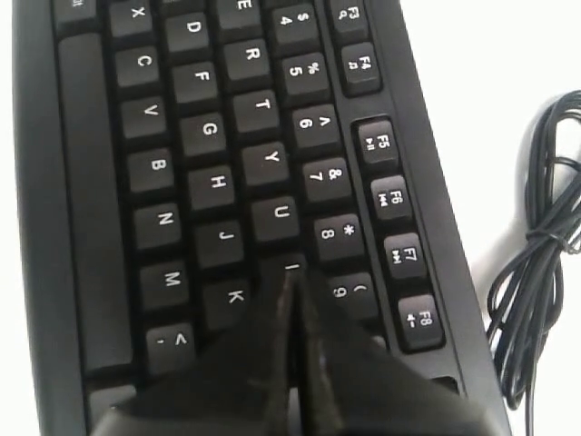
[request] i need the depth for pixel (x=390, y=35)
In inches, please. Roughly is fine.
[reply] Roughly 6 in.
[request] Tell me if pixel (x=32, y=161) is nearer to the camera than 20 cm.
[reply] Yes.
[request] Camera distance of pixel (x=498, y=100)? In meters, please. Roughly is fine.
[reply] Roughly 0.18 m.
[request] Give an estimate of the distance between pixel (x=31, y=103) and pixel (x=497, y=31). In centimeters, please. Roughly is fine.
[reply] Roughly 18 cm.
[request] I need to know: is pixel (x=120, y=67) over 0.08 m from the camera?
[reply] Yes.
